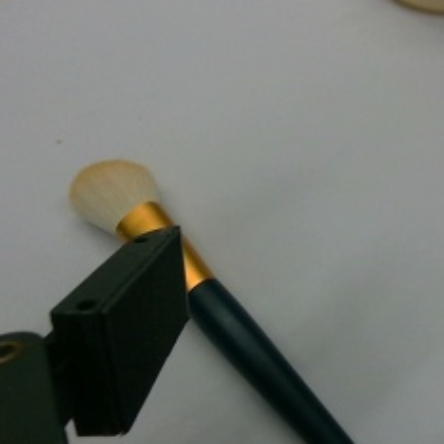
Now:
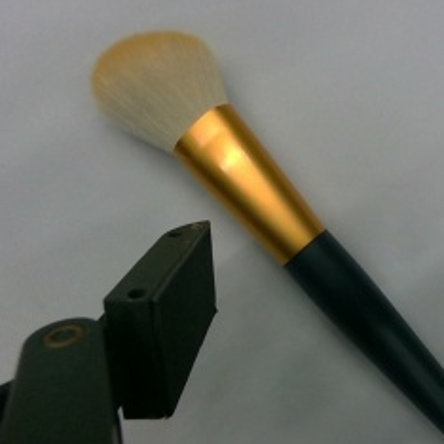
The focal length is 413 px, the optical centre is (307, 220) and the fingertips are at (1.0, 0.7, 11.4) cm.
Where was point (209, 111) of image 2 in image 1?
[143, 203]
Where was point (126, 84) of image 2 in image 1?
[91, 186]
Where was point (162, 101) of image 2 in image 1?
[113, 196]
